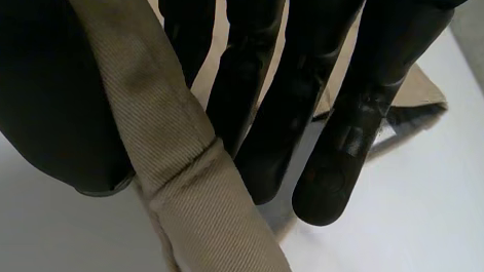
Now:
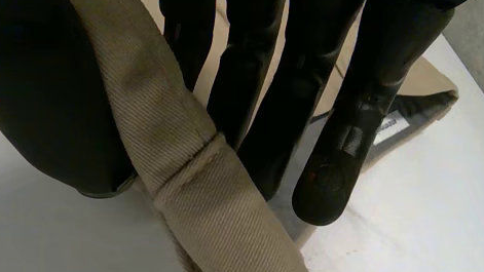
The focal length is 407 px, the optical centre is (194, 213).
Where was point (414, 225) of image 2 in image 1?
[376, 249]
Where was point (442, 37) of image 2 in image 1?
[456, 46]
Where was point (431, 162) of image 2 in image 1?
[410, 184]
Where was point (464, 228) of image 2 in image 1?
[433, 254]
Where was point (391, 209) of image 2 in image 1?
[353, 233]
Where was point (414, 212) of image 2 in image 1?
[379, 237]
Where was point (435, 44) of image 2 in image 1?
[445, 54]
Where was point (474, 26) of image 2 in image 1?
out of view
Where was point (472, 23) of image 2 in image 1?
out of view
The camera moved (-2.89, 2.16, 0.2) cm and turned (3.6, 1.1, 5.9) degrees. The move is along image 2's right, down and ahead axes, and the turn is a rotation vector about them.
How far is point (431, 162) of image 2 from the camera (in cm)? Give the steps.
Same point in image 1: (410, 184)
Lens distortion: small
Corrected for the turn = (410, 184) rotated by (-3.6, -1.1, -5.9) degrees = (396, 188)
Disparity in x = 396 - 431 = -35 px
Pixels from centre = 396 - 194 = 202 px
Depth = (focal length * move right - pixels from centre * move ahead) / disparity = (407 * (-2.89) - 202 * 0.2) / (-35) = (-1176.23 - 40.4) / (-35) = -1216.63 / (-35) = 34.8 cm
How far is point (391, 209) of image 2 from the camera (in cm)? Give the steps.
Same point in image 1: (353, 233)
Lens distortion: small
Corrected for the turn = (353, 233) rotated by (-3.6, -1.1, -5.9) degrees = (347, 242)
Disparity in x = 347 - 391 = -44 px
Pixels from centre = 347 - 194 = 153 px
Depth = (focal length * move right - pixels from centre * move ahead) / disparity = (407 * (-2.89) - 153 * 0.2) / (-44) = (-1176.23 - 30.6) / (-44) = -1206.83 / (-44) = 27.4 cm
